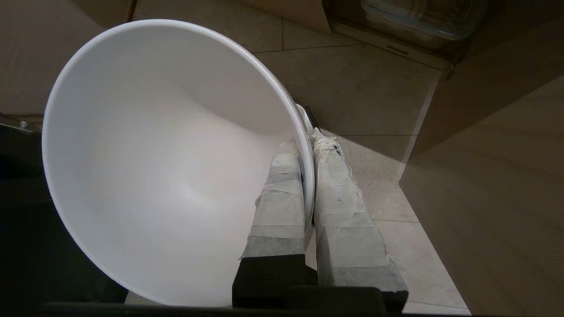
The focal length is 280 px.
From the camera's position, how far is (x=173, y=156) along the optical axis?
0.555ft

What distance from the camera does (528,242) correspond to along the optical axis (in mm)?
322

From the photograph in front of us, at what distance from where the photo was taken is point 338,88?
1.09 m

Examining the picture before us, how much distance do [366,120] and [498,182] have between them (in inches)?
26.98

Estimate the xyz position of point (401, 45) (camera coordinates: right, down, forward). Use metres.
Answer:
(0.377, -0.366, 0.907)

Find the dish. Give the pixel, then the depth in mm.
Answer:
(159, 167), 166 mm

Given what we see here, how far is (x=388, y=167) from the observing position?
1.09 meters

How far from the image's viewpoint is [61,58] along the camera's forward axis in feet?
3.52

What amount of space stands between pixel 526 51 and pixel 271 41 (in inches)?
33.34

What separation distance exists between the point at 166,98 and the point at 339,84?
100.6 centimetres

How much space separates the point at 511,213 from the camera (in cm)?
36.9

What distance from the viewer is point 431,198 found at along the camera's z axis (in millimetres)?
670

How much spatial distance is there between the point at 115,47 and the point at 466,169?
59.7 cm

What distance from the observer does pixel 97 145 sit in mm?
144

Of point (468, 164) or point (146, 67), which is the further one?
point (468, 164)

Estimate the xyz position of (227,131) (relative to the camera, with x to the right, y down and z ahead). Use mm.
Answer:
(-33, -16, 169)

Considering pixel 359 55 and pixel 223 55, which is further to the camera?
pixel 359 55

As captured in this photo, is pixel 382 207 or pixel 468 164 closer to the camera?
pixel 468 164
